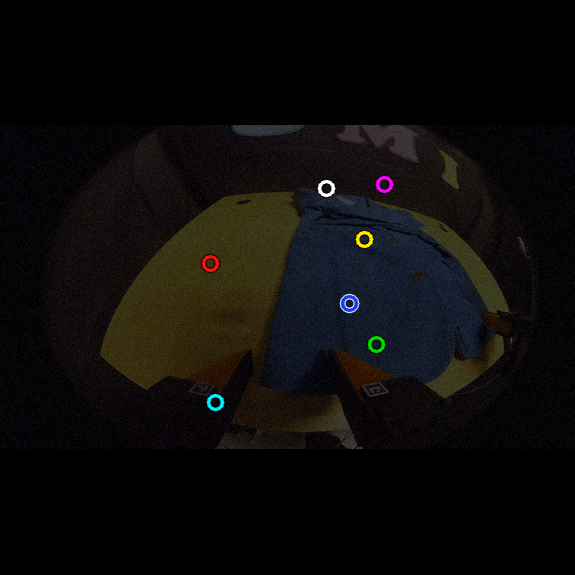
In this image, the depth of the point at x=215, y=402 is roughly 6 cm.
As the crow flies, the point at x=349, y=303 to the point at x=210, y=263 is 25 cm.
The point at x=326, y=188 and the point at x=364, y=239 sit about 44 cm from each other.
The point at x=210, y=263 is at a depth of 28 cm.
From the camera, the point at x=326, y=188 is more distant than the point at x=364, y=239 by 26 cm.
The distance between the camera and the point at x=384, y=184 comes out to 48 cm.
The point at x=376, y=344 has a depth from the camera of 16 cm.
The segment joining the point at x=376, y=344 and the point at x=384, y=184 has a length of 73 cm.
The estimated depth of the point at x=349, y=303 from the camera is 20 cm.
